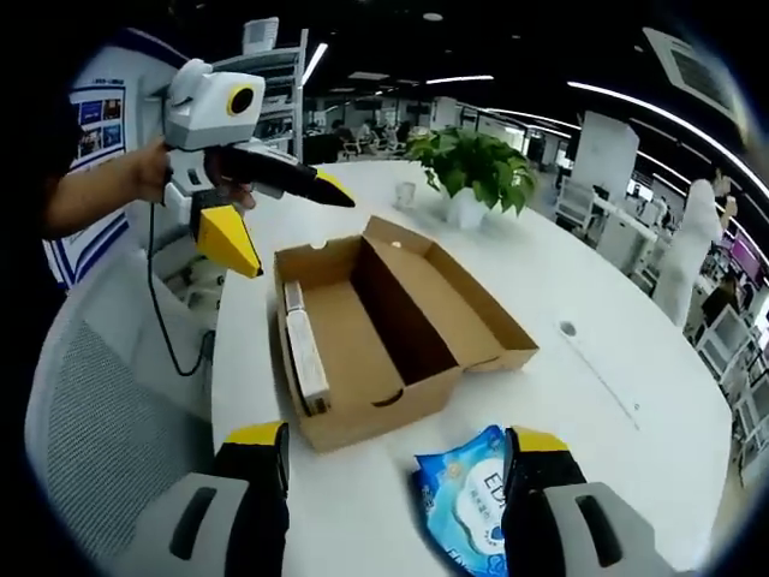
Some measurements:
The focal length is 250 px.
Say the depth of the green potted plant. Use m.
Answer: 0.556
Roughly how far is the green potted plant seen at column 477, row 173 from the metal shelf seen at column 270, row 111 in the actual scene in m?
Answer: 1.964
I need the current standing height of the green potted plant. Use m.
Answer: 0.265
